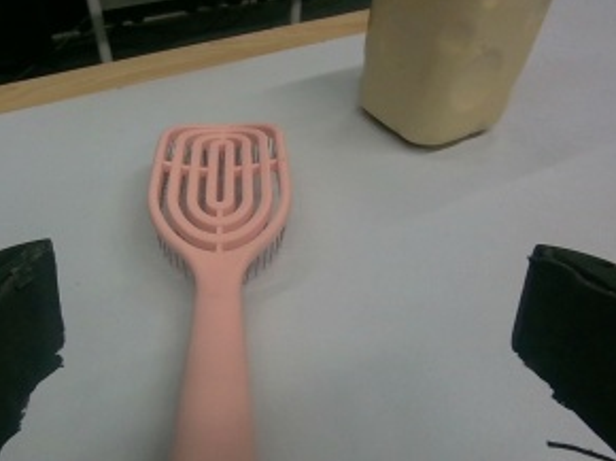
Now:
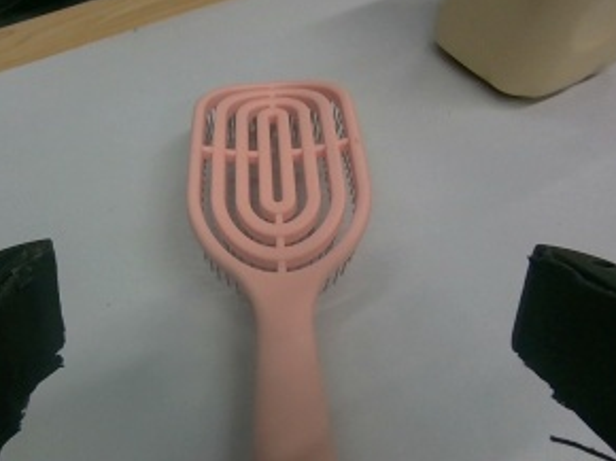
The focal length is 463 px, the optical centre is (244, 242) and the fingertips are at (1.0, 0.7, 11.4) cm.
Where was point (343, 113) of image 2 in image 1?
[275, 143]
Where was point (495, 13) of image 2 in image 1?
[398, 81]
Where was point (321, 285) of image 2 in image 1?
[249, 261]
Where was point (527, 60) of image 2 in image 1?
[423, 114]
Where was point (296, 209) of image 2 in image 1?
[233, 207]
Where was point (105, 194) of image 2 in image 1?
[81, 206]
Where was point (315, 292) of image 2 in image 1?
[244, 266]
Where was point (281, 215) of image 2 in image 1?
[221, 211]
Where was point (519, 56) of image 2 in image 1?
[417, 112]
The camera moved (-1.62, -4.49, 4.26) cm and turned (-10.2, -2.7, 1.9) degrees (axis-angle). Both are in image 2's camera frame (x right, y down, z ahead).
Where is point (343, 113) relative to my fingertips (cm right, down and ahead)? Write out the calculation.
Match in image 1: (275, 143)
Lens distortion: small
Without the rotation = (275, 143) rotated by (10.2, 2.7, -1.9) degrees = (295, 50)
Parallax in y = 50 − 113 = -63 px
Pixels from centre = 50 − 242 = -192 px
Depth = (focal length × move down − pixels from centre × move ahead) / parallax = (463 × (-4.49) − (-192) × 4.26) / (-63) = (-2078.87 − (-817.92)) / (-63) = -1260.95 / (-63) = 20.0 cm
Right of the camera = (x − centre x) × depth / focal length = (343 − 244) × 20.0 / 463 = 4.3 cm
Down from the camera = (y − centre y) × depth / focal length = (113 − 242) × 20.0 / 463 = -5.6 cm
From the fingertips = (right, down, depth) − fingertips = (4.3, -5.6, 20.0) − (1.0, 0.7, 11.4) = (3.3, -6.3, 8.6) cm
Between the fingers? no
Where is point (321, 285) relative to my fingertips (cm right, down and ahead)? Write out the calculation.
Match in image 1: (249, 261)
Lens distortion: small
Without the rotation = (249, 261) rotated by (10.2, 2.7, -1.9) degrees = (270, 178)
Parallax in y = 178 − 285 = -107 px
Pixels from centre = 178 − 242 = -64 px
Depth = (focal length × move down − pixels from centre × move ahead) / parallax = (463 × (-4.49) − (-64) × 4.26) / (-107) = (-2078.87 − (-272.64)) / (-107) = -1806.23 / (-107) = 16.9 cm
Right of the camera = (x − centre x) × depth / focal length = (321 − 244) × 16.9 / 463 = 2.8 cm
Down from the camera = (y − centre y) × depth / focal length = (285 − 242) × 16.9 / 463 = 1.6 cm
From the fingertips = (right, down, depth) − fingertips = (2.8, 1.6, 16.9) − (1.0, 0.7, 11.4) = (1.8, 0.9, 5.5) cm
Between the fingers? no
